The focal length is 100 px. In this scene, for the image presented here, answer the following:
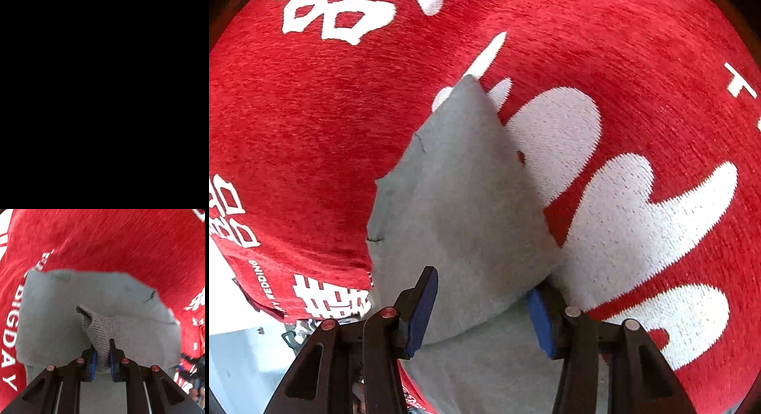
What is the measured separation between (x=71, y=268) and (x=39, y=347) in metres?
0.168

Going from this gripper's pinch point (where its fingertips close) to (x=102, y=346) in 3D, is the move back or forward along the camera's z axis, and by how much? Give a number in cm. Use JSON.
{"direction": "back", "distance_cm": 2.6}

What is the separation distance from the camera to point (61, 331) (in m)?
0.127

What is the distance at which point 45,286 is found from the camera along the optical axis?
0.135 metres

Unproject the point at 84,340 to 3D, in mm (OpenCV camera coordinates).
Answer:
(-27, 43, 137)

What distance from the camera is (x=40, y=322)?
0.382 feet

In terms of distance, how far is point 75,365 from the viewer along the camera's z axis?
0.070 m

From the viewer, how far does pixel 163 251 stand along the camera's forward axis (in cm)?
14.6

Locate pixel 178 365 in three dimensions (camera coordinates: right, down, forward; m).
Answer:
(0.248, 0.172, 0.208)

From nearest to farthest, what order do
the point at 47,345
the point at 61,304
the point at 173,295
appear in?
the point at 47,345 < the point at 61,304 < the point at 173,295

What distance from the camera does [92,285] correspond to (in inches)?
7.08

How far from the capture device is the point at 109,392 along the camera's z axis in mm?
124

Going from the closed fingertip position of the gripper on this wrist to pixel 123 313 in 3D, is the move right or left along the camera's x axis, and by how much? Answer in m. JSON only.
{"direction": "right", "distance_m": 0.041}

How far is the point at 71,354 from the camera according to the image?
12.2 centimetres

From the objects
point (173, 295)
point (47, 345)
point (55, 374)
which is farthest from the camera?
point (173, 295)

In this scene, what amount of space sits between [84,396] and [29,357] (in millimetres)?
103

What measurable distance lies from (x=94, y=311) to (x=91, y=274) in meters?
0.082

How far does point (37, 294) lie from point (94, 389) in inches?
6.86

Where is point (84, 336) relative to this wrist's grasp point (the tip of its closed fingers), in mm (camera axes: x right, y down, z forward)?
(-27, -4, 11)

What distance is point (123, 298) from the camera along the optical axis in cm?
20.7

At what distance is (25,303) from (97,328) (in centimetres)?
11.5

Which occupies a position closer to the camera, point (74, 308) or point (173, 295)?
point (74, 308)

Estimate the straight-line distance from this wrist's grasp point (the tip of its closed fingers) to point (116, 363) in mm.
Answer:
53

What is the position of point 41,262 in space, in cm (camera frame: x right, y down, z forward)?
(-13.4, -10.9, 16.3)

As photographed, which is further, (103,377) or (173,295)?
(173,295)

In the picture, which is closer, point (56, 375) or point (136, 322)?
point (56, 375)

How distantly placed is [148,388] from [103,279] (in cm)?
19.4
